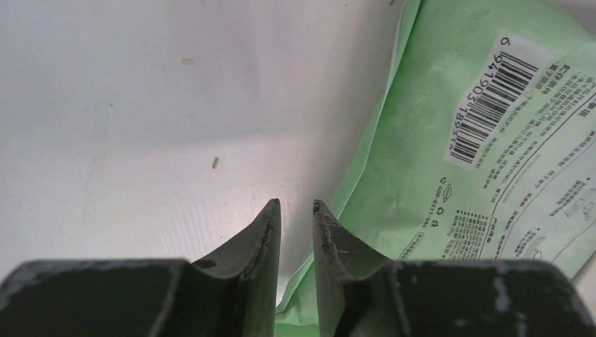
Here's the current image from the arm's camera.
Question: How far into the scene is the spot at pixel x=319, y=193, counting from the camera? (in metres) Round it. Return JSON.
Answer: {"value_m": 0.21}

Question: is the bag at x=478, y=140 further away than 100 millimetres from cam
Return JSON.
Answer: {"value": true}

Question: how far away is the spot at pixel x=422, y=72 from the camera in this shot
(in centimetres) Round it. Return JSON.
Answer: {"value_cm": 16}

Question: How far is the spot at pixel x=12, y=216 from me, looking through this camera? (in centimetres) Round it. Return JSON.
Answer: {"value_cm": 19}

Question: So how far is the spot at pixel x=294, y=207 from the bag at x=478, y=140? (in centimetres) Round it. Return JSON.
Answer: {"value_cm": 12}

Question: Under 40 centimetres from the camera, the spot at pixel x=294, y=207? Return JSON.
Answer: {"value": true}

